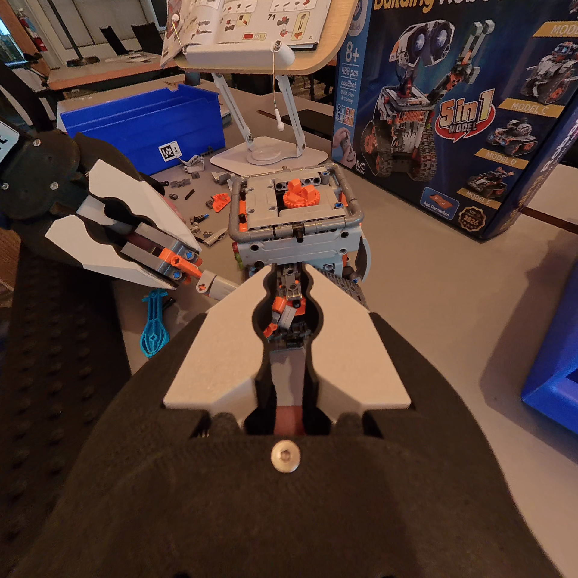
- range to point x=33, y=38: 308.0 cm
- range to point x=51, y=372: 21.7 cm
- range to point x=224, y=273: 30.6 cm
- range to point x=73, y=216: 17.5 cm
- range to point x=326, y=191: 19.6 cm
